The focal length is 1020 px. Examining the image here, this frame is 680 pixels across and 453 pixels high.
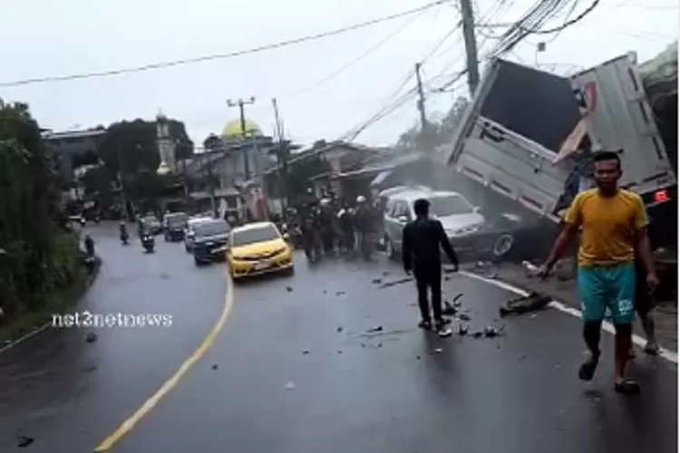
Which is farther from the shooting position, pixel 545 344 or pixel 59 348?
pixel 59 348

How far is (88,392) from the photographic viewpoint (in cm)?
1088

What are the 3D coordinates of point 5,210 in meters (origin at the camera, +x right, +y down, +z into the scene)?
(-7.52, -0.36, 23.02)

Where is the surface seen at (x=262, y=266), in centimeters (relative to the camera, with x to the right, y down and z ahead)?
(-197, 102, 2595)

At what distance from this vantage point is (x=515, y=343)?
10523mm

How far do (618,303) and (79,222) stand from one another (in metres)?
47.3

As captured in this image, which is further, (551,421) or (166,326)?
(166,326)

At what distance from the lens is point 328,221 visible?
32.7 meters

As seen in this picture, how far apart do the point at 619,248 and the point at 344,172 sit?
54.8 meters

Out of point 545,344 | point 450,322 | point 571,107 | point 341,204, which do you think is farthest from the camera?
point 341,204

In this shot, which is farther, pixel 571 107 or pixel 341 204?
pixel 341 204

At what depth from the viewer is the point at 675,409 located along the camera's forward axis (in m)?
6.66

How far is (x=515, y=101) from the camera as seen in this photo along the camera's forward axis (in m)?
19.1

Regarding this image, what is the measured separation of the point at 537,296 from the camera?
1313 centimetres

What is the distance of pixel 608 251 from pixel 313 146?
67662mm

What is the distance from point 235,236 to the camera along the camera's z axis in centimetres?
2819

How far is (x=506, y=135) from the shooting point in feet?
60.8

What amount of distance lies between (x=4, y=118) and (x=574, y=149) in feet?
48.5

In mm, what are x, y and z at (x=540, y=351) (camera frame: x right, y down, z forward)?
(1925, 1195, 9805)

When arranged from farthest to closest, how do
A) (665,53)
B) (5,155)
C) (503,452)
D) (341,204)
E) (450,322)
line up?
(341,204) > (5,155) > (665,53) > (450,322) > (503,452)

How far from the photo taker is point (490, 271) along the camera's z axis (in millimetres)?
19625

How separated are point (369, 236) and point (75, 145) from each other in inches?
1767

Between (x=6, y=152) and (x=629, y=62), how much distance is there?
14.0 metres
